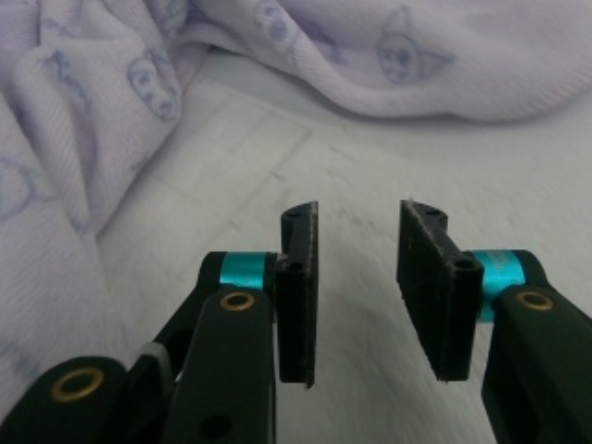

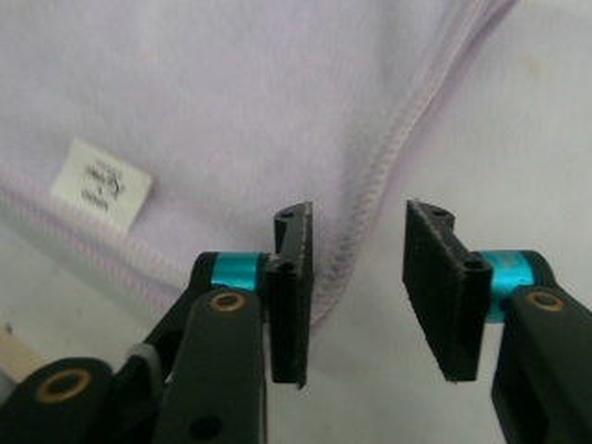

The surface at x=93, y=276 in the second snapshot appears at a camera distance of 6.2 in.
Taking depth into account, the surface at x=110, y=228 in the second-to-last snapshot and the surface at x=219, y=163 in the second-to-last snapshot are 1.7 in apart.
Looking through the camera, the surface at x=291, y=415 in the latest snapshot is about 4.9 in away.
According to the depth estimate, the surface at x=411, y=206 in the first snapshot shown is 3.7 in from the camera.
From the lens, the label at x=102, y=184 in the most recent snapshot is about 6.8 in away.
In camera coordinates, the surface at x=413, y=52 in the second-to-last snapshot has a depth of 5.7 in.
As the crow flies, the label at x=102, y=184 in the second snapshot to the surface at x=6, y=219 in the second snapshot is 1.7 in.
